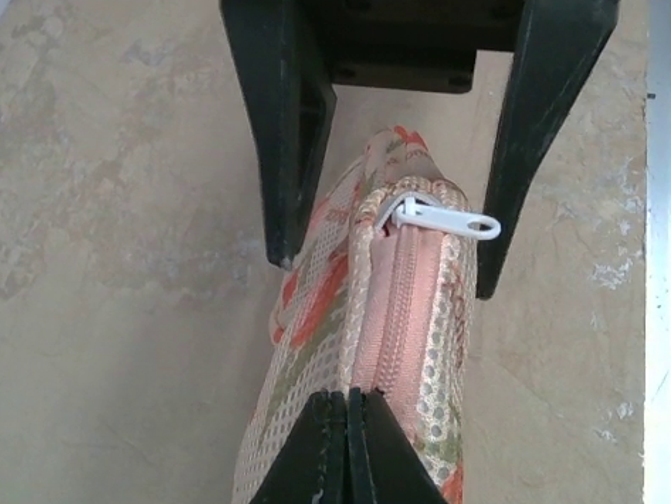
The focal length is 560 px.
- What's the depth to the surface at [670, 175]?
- 14.0 inches
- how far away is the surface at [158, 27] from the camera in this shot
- 22.2 inches
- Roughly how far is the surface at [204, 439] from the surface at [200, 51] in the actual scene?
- 14.1 inches
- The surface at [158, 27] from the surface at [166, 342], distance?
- 13.3 inches
